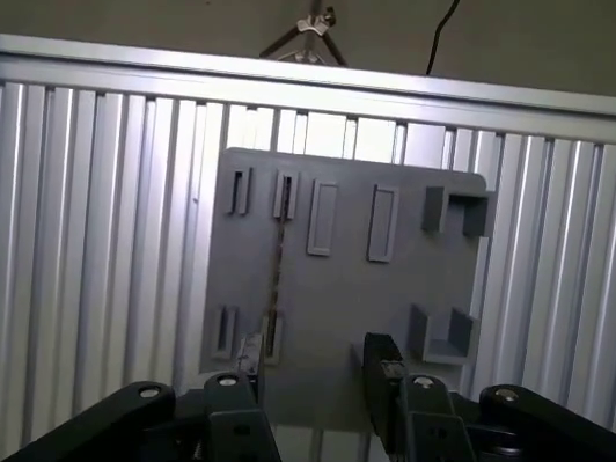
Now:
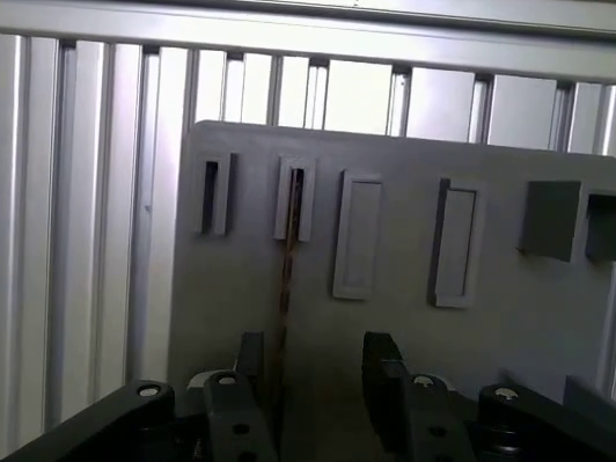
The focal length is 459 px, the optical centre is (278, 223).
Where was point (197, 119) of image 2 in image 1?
[228, 146]
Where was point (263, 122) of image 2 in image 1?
[268, 148]
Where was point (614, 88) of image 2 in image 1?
[480, 132]
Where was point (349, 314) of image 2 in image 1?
[318, 265]
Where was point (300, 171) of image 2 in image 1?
[289, 178]
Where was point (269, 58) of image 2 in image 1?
[272, 110]
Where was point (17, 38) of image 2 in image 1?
[120, 95]
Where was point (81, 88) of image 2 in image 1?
[158, 126]
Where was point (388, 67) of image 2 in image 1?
[344, 117]
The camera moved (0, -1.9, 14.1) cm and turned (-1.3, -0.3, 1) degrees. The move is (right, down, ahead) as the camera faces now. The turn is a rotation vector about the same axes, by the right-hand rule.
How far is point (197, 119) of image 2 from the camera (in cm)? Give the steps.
Same point in image 1: (228, 146)
Lens distortion: small
Without the rotation = (228, 146) rotated by (1.3, 0.3, -1) degrees = (229, 136)
Shift in x = 229 − 197 = 32 px
Pixels from centre = 229 − 278 = -49 px
Depth = (focal length × move right − pixels from centre × move ahead) ÷ shift = (459 × 0 − (-49) × 14.1) ÷ 32 = (0 − (-690.9)) ÷ 32 = 690.9 ÷ 32 = 21.6 cm
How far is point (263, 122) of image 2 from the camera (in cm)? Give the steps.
Same point in image 1: (268, 148)
Lens distortion: small
Without the rotation = (268, 148) rotated by (1.3, 0.3, -1) degrees = (269, 137)
Shift in y = 137 − 122 = 15 px
Pixels from centre = 137 − 223 = -86 px
Depth = (focal length × move down − pixels from centre × move ahead) ÷ shift = (459 × (-1.9) − (-86) × 14.1) ÷ 15 = (-872.1 − (-1212.6)) ÷ 15 = 340.5 ÷ 15 = 22.7 cm
